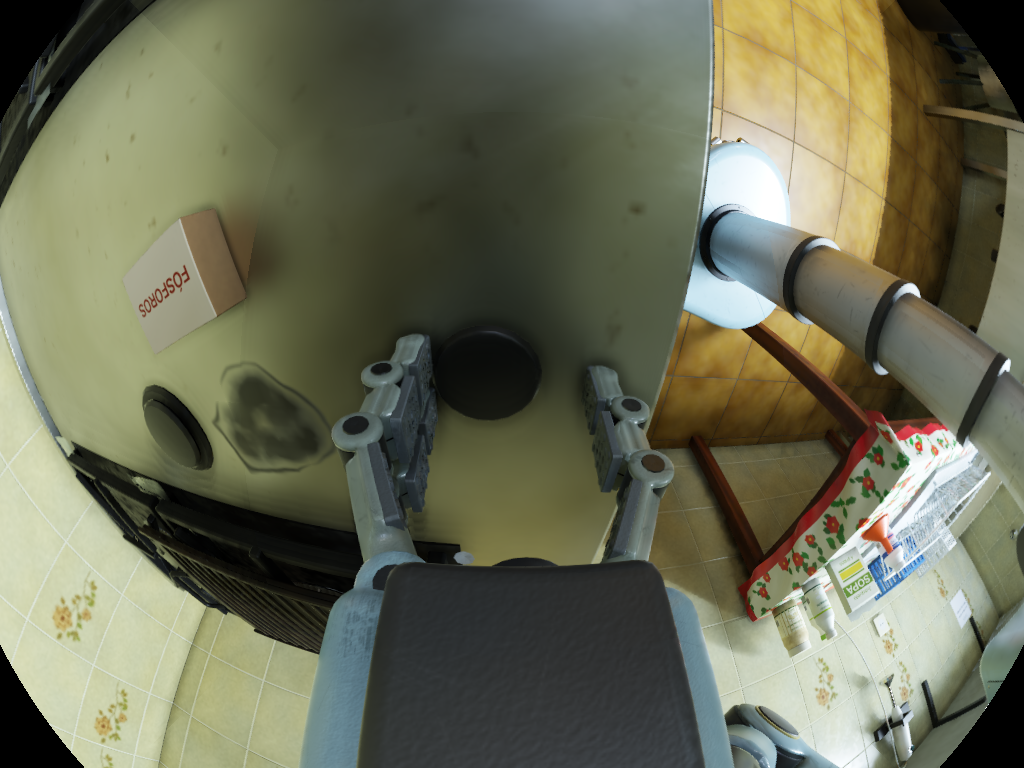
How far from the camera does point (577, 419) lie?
0.165 metres

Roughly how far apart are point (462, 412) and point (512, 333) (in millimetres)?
44

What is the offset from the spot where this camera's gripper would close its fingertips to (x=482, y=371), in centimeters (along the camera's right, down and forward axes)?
(-1.1, -0.8, -0.3)

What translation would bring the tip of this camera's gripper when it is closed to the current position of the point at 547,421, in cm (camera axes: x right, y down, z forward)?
(1.8, 1.5, 1.9)

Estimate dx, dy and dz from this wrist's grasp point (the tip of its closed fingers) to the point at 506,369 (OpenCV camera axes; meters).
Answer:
(-0.001, -0.009, -0.003)

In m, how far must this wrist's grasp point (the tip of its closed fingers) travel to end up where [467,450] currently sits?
0.049

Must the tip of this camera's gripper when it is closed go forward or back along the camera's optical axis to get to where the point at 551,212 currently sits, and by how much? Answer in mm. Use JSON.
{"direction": "back", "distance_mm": 32}

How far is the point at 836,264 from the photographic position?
33.2 cm

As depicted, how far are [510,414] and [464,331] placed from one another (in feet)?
0.145

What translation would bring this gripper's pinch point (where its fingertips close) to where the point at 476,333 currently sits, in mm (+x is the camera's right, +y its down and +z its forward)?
(-13, -23, -11)

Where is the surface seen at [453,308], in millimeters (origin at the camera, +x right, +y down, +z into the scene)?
(-23, -30, 134)

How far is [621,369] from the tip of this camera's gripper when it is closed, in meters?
0.051

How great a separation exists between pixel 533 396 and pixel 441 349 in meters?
0.045

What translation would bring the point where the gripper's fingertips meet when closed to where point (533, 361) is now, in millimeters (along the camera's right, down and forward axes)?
(10, -12, -4)

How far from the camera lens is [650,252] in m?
0.121

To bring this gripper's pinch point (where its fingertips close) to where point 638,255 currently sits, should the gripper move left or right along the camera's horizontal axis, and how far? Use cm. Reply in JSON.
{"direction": "right", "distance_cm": 5.0}

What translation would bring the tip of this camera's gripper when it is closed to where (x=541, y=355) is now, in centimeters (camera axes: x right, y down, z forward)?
(1.4, -1.5, 0.0)

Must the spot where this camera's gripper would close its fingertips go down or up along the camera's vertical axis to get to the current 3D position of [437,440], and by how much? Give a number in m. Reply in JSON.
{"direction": "down", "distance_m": 0.026}

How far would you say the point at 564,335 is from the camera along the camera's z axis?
141 millimetres

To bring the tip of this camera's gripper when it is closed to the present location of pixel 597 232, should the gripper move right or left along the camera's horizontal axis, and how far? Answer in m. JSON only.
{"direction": "right", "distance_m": 0.033}
